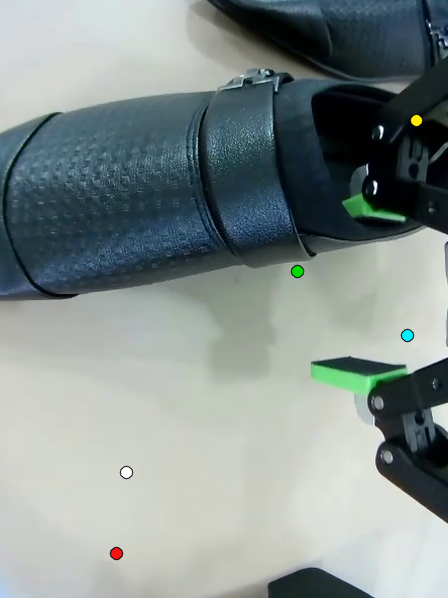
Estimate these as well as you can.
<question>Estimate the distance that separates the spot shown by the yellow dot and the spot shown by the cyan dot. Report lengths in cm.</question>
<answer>20.1 cm.</answer>
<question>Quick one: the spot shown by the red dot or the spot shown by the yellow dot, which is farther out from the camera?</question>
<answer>The spot shown by the red dot.</answer>
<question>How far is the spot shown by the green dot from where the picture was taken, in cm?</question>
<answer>20.9 cm.</answer>
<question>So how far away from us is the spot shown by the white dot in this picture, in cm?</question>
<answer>17.7 cm.</answer>
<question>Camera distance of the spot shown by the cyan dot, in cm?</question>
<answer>24.5 cm.</answer>
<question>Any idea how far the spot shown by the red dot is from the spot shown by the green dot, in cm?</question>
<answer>20.0 cm.</answer>
